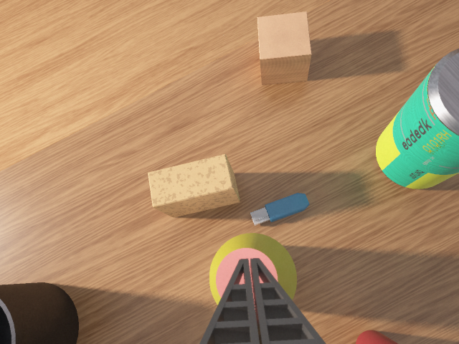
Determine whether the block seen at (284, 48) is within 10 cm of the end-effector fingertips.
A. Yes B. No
B
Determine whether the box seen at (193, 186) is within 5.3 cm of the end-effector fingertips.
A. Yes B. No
B
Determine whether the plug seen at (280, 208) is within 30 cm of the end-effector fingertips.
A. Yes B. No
A
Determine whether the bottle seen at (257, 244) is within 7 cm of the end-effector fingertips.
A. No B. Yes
B
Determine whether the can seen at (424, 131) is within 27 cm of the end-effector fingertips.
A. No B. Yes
B
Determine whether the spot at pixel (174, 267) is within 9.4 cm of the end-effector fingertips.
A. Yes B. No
B
